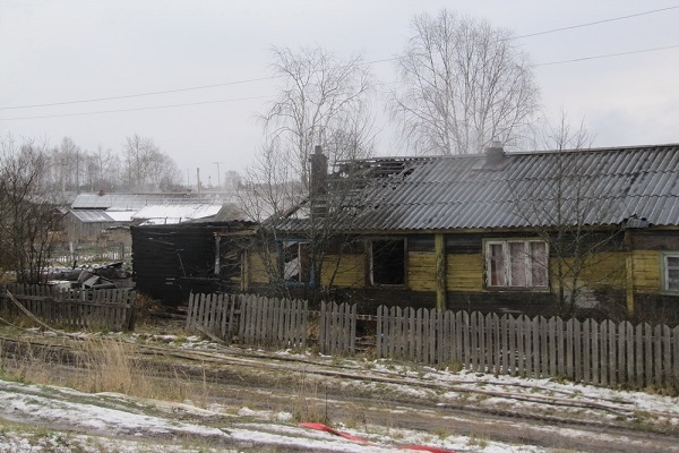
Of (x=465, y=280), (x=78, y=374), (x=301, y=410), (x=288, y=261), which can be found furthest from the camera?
(x=288, y=261)

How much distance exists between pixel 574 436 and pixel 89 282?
1777cm

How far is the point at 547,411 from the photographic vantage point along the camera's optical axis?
961 centimetres

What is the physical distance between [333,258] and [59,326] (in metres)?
7.57

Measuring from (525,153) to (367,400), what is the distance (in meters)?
10.7

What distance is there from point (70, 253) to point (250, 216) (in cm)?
2939

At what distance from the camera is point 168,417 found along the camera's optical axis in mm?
6621

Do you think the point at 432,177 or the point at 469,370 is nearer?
the point at 469,370

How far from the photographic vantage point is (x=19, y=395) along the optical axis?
7.16m

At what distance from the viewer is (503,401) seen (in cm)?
1016

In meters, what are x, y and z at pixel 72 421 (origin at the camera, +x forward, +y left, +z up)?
(6.11, 2.48, -1.82)

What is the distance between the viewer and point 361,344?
562 inches

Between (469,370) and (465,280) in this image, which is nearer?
(469,370)

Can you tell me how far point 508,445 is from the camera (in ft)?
24.3

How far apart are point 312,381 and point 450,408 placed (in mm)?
2435

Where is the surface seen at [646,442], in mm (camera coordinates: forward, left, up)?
(8250, -3861, -2709)

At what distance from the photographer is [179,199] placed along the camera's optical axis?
233 ft

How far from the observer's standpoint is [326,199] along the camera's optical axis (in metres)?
16.5

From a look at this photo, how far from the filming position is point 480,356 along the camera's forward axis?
1228 cm

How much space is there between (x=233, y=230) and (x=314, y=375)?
8695 mm

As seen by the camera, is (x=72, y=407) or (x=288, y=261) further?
(x=288, y=261)

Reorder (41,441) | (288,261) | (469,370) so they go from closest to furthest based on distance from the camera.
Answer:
(41,441), (469,370), (288,261)

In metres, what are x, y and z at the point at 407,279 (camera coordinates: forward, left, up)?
(16.47, -1.72, -1.32)
